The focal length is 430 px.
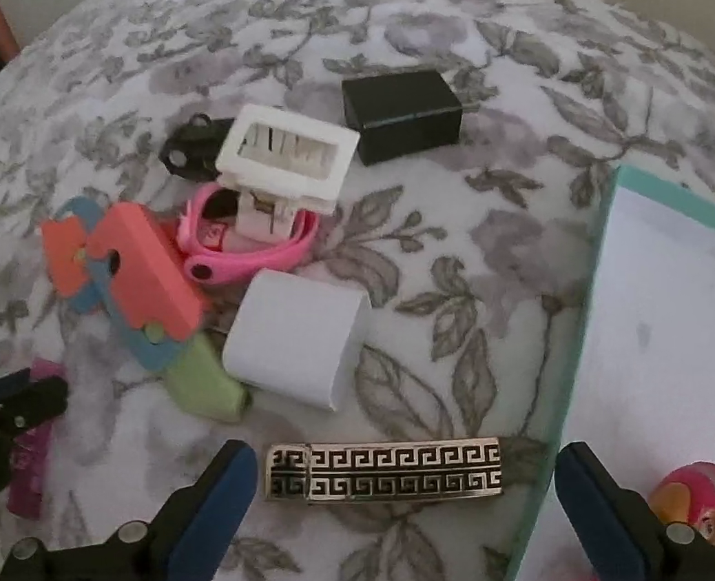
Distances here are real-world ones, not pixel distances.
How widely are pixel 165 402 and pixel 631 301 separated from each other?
202 mm

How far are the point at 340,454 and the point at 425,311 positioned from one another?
0.065 metres

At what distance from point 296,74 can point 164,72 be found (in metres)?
0.109

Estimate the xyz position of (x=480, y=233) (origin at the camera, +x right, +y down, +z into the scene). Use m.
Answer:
(0.053, -0.026, 0.179)

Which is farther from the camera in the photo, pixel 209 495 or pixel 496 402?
pixel 496 402

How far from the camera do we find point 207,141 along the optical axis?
19.3 cm

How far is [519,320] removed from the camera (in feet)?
0.521

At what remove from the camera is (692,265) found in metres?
0.156

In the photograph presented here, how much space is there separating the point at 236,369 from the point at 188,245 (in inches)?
2.06

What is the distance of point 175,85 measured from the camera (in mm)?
258

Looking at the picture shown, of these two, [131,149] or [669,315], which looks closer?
[669,315]

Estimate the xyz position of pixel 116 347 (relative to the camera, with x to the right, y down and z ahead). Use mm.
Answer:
(-115, 24, 176)

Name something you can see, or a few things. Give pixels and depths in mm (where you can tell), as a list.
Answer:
- flat black-and-silver Greek-key patterned lighter (385, 473): 128 mm
- shallow teal-rimmed white tray (598, 269)
- pink-helmeted pup figurine (695, 500): 87 mm

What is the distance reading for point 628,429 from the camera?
0.129 metres

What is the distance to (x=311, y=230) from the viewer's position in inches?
6.85

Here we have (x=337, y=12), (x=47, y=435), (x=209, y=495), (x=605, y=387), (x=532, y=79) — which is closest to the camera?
(x=209, y=495)

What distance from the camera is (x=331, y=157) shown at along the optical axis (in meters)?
0.161

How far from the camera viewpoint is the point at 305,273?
18.0 cm
